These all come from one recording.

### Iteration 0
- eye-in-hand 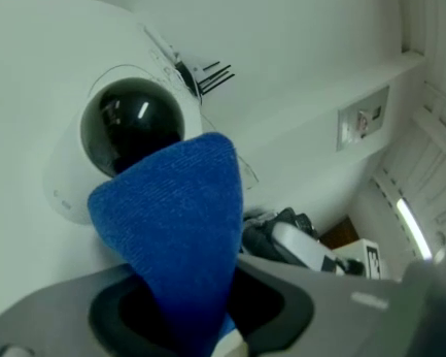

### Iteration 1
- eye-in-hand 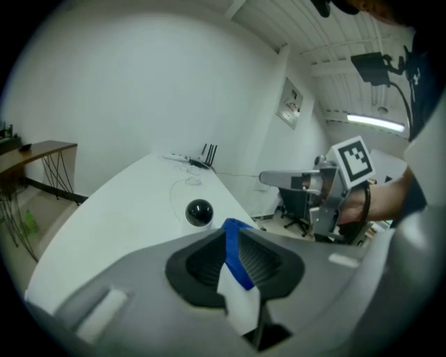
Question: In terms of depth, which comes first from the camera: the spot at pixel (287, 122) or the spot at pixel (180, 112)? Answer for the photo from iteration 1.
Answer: The spot at pixel (180, 112).

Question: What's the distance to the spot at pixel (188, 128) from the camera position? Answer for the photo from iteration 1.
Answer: Approximately 94.6 cm.

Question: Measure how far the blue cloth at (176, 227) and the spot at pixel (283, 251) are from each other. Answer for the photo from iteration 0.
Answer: Approximately 11.1 cm.

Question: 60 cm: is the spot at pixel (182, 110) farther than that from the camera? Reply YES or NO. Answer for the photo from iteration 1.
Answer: YES.

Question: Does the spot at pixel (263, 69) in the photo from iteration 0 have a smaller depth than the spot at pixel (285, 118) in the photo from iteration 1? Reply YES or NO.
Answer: YES.

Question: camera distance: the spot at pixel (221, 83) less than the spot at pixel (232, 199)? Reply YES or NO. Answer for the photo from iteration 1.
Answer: NO.

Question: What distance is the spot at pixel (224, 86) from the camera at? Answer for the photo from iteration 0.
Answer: Approximately 90.7 cm.

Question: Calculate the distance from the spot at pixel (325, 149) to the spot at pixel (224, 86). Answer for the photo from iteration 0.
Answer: Approximately 95.3 cm.

